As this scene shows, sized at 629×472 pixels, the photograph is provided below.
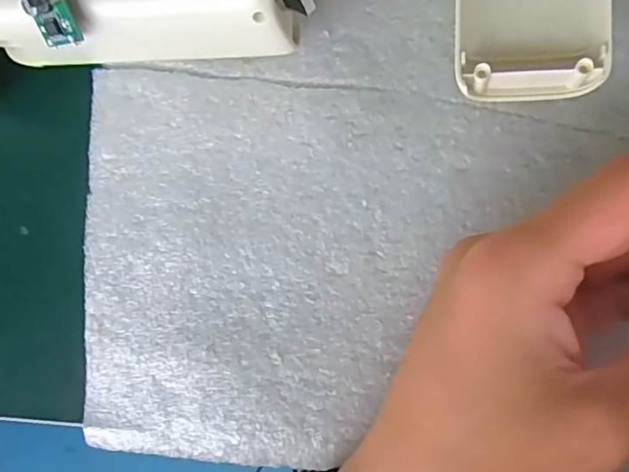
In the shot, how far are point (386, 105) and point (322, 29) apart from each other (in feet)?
0.114

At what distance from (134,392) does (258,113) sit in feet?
0.371

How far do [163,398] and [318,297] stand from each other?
71 millimetres

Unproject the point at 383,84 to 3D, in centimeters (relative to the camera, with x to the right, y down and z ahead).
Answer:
(2.4, -5.2, 20.3)

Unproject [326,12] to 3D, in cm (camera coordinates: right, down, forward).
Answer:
(0.5, -7.7, 20.8)

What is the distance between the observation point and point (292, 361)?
0.201 meters

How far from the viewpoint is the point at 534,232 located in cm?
13.6

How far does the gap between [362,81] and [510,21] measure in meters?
0.051

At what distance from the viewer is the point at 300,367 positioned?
20.1cm

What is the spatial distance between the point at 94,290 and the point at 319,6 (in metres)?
0.131

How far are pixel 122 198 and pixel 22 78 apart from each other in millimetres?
70

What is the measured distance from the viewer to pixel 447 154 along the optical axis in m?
0.199

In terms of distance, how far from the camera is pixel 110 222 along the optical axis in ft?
0.702

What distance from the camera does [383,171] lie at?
0.660ft

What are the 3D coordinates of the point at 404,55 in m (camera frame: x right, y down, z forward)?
(0.032, -0.062, 0.204)

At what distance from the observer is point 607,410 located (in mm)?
130

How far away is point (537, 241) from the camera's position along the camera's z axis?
0.135m

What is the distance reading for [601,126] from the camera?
194mm
